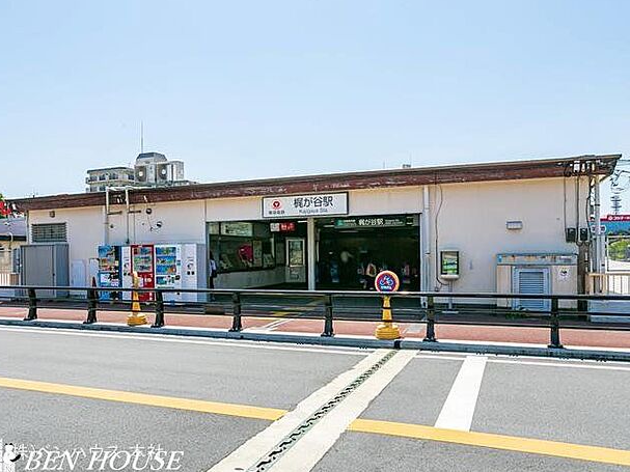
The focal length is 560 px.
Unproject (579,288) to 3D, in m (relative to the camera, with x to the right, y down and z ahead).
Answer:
(6.59, 1.32, 14.06)

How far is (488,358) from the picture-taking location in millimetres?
9302

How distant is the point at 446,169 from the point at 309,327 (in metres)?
6.04

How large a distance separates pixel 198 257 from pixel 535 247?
10071mm

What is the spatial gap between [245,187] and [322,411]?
40.1ft

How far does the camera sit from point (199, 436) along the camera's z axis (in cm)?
550

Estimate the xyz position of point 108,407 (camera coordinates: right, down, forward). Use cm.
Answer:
(-240, 199, 655)

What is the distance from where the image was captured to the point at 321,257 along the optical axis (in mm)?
25318

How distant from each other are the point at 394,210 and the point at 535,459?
11764 mm

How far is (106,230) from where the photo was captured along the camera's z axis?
796 inches

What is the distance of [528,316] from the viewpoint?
13946 millimetres

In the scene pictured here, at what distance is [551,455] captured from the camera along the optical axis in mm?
4974

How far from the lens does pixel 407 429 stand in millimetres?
5664

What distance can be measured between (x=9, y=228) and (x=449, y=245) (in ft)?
92.1

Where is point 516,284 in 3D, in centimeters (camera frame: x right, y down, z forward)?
(507, 123, 1422)

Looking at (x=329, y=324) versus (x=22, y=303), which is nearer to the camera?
(x=329, y=324)

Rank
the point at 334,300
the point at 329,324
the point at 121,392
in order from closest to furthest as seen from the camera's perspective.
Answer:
the point at 121,392 → the point at 329,324 → the point at 334,300

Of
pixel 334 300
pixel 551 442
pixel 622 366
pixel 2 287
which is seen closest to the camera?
pixel 551 442

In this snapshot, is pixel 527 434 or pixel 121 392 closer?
pixel 527 434

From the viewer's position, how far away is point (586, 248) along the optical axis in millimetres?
14377

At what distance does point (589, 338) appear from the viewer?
10641 mm

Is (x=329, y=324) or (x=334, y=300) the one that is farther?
(x=334, y=300)

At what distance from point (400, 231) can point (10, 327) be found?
1505 centimetres
